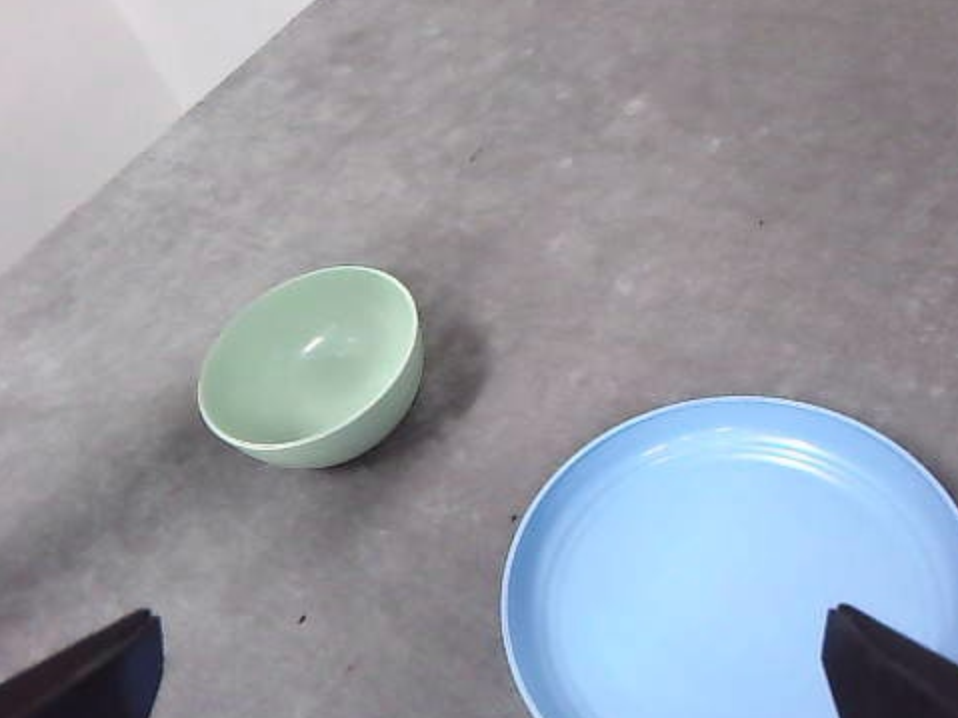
Query: In image terms, is the blue plate located at <747, 603> left of the end effector?
A: No
B: Yes
Result: A
Query: Suppose you drive the end effector forward by 50 centimeters. Would you still come up short of the blue plate located at <747, 603>?
A: Yes
B: No
Result: B
